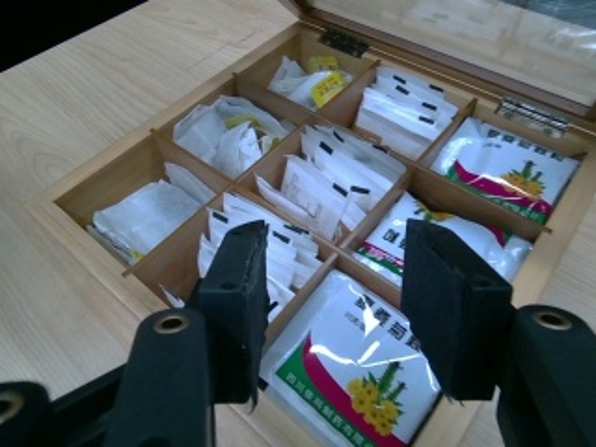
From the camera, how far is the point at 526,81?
0.220 meters

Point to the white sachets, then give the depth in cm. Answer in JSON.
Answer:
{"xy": [317, 192], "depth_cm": 22.1}

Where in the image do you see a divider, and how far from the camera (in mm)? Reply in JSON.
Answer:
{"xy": [373, 228], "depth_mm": 203}

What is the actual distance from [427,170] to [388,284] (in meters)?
0.070

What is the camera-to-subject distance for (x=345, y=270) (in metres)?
0.188

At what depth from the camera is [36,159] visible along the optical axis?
34.0cm

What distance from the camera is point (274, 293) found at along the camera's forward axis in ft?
0.596

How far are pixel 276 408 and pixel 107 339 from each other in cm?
14.5

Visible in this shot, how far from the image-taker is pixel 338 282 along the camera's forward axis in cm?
18.4

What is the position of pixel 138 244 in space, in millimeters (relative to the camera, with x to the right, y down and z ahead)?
(-81, 11, 207)

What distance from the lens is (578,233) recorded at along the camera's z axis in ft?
0.889

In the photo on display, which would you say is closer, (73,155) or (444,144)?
(444,144)

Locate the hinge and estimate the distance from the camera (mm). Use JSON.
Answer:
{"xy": [524, 112], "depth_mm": 232}

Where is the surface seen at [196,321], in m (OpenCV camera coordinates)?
(-0.018, 0.017, 0.071)

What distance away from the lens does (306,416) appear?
16.2 cm

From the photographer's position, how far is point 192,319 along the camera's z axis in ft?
0.233

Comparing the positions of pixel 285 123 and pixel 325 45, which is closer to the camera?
pixel 285 123

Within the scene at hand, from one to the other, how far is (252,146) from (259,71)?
7.7 cm

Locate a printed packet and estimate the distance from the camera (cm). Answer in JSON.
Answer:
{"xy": [354, 360], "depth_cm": 16.5}

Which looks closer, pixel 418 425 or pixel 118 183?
pixel 418 425

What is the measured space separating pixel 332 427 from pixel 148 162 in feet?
0.595
